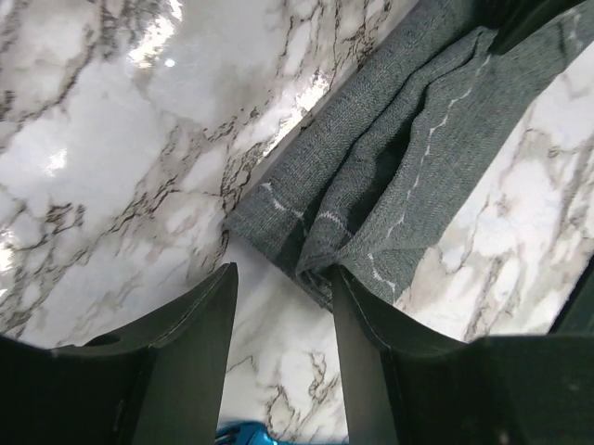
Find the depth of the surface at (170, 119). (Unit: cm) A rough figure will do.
I'd estimate 14 cm.
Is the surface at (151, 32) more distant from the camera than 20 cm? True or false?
False
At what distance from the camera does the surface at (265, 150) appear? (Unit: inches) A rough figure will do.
I'd estimate 6 in.
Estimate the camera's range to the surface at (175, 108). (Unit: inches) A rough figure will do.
Its depth is about 6 in.
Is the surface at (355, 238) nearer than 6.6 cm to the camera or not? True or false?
False
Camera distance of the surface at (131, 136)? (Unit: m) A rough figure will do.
0.14 m or so.
